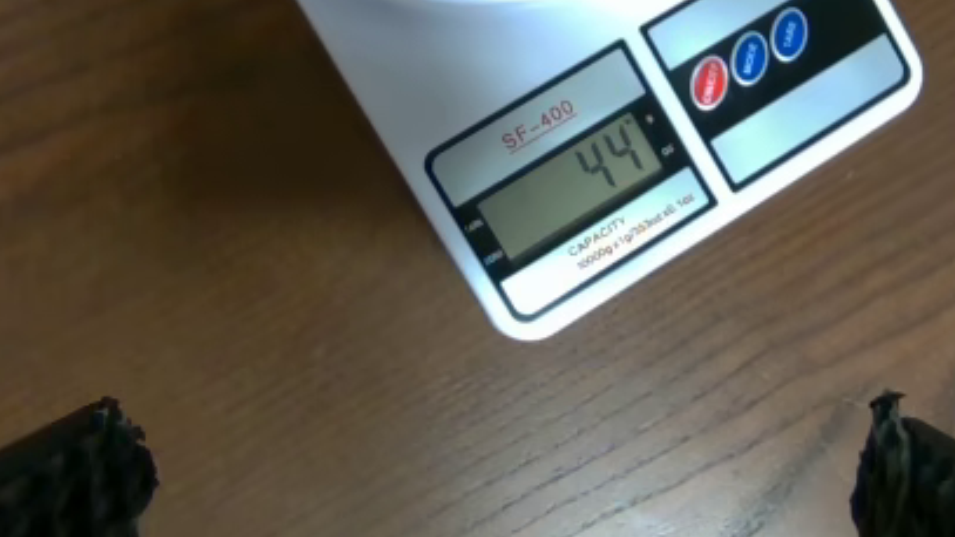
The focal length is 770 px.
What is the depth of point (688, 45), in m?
0.219
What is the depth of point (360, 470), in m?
0.222
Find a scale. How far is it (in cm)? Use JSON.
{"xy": [613, 69], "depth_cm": 21.7}
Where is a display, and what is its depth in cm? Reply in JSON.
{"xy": [592, 174], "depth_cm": 21.6}
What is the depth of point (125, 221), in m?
0.226
